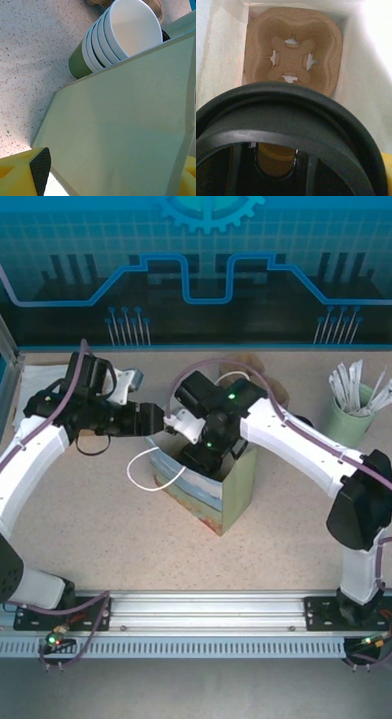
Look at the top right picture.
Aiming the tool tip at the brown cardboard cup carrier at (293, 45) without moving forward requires 2.7 cm to the right and 2.8 cm up.
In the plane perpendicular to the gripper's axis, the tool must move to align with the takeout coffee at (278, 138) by 0.1 cm to the right and 3.9 cm up.
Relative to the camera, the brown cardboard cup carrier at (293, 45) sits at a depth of 21.7 cm.
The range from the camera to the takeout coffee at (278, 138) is 4.8 cm.
